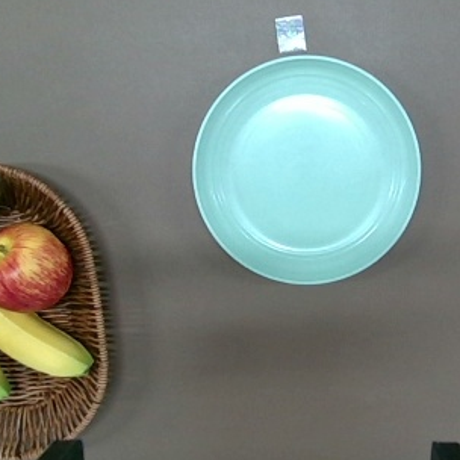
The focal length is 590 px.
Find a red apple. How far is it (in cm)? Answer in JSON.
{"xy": [21, 270], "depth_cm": 48.0}
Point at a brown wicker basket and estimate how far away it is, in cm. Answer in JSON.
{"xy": [44, 410], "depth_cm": 56.1}
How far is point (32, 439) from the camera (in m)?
0.555
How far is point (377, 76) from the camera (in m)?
0.518
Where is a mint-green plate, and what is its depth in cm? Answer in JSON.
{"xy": [307, 150], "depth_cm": 52.4}
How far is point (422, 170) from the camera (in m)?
0.532
